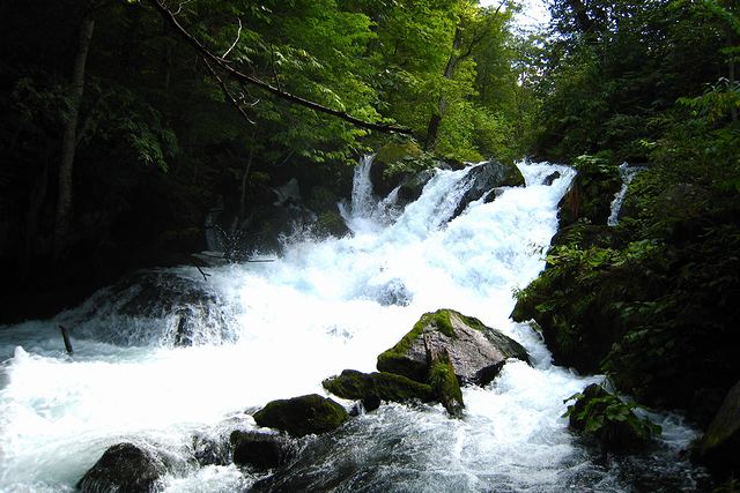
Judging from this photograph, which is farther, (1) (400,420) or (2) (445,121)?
(2) (445,121)

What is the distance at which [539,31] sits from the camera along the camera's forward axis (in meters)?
19.1

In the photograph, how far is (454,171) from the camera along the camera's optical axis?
15586 millimetres

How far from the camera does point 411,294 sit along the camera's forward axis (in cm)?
1070

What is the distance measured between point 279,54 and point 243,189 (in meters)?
5.28

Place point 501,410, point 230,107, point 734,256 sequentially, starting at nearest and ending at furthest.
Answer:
point 734,256 → point 501,410 → point 230,107

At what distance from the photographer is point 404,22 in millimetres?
16516

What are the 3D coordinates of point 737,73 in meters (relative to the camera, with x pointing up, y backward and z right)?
(3.49, -9.23, 7.40)

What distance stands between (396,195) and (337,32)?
558 centimetres

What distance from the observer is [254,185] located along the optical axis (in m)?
14.9

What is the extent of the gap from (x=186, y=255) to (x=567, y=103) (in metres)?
12.1

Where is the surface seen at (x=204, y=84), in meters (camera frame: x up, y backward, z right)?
(4.00, -11.31, -4.10)

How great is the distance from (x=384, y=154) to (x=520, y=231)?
273 inches

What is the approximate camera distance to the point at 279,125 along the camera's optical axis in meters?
12.6

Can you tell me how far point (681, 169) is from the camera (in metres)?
5.26

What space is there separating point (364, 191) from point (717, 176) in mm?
12621

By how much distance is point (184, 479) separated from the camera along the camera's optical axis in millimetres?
4770

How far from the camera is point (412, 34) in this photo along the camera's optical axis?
1678cm

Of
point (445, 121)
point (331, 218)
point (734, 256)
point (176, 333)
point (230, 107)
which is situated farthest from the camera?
point (445, 121)

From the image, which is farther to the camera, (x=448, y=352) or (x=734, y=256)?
(x=448, y=352)

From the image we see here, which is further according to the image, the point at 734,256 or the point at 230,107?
the point at 230,107

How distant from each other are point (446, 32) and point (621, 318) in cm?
1439

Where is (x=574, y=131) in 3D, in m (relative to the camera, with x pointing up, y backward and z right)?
(3.31, -13.10, 5.84)
